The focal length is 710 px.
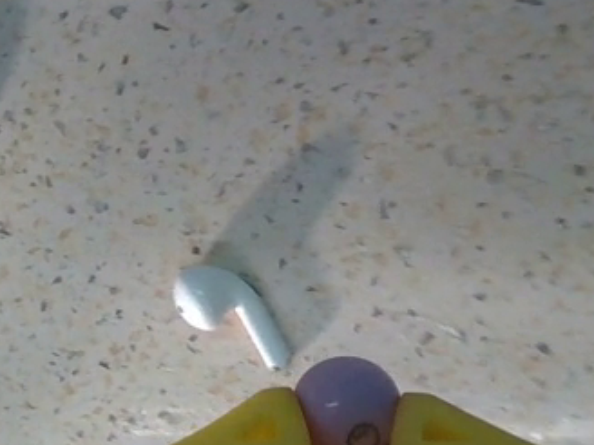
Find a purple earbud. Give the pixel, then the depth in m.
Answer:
(346, 440), 0.088 m

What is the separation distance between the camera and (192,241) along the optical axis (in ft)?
0.577

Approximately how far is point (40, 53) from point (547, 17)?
123 mm

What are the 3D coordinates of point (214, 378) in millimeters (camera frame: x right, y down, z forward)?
(-20, 38, 180)

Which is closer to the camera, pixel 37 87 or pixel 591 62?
pixel 591 62

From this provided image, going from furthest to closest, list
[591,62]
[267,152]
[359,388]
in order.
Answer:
[267,152], [591,62], [359,388]

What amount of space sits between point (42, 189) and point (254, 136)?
59 mm

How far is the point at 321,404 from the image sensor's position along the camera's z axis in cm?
8.9

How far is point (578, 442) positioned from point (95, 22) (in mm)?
150

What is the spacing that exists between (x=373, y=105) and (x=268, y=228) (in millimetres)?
38

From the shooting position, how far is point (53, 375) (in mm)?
193

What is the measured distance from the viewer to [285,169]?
166 mm

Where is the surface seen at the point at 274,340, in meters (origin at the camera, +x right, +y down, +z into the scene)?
(-0.005, 0.028, 0.171)

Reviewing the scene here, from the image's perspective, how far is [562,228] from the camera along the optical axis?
151mm

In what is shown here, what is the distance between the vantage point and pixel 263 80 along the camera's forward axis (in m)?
0.165

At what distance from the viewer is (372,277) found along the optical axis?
0.164m

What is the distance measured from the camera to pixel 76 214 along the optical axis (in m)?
0.184

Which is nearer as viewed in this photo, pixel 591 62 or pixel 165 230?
pixel 591 62
